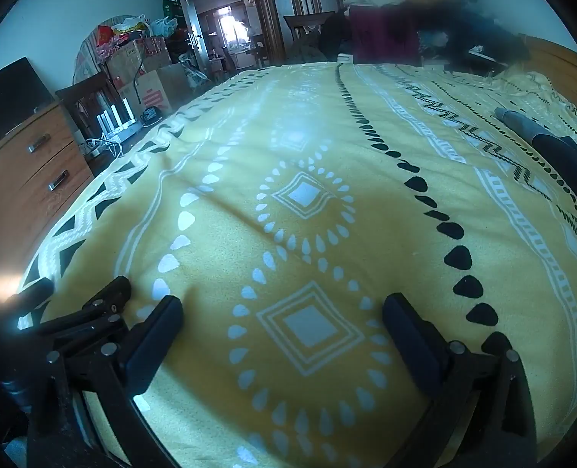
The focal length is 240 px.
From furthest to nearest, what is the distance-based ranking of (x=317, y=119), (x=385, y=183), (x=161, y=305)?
(x=317, y=119) → (x=385, y=183) → (x=161, y=305)

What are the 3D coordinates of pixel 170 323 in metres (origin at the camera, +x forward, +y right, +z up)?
(0.091, -0.054, -0.042)

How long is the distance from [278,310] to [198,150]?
0.762 feet

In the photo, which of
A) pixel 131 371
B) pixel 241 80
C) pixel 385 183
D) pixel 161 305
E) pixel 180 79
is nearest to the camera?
pixel 131 371

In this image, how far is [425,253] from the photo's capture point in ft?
0.419

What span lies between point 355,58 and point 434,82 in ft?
2.798

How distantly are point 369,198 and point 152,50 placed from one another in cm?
166.8

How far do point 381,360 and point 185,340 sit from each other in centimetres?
9.5

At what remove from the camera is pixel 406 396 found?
7.2cm

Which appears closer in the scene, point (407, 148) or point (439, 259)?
point (439, 259)

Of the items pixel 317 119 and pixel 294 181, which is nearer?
pixel 294 181

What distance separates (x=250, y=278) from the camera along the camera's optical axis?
4.94 inches

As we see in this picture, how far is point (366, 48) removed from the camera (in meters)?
1.037

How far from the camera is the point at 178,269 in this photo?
0.428 ft

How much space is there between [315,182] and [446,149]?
7.59 inches

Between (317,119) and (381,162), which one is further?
(317,119)

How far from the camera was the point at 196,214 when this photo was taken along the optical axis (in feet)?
0.536

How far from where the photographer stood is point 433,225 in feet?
0.469

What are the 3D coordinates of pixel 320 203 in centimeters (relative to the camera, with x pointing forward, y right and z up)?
(16.9, 2.4, 2.3)

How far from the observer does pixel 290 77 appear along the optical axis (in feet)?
2.043

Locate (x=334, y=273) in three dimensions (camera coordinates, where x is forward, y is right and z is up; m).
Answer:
(0.127, 0.026, -0.022)

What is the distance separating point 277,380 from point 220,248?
86mm

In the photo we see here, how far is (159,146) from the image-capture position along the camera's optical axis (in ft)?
0.934
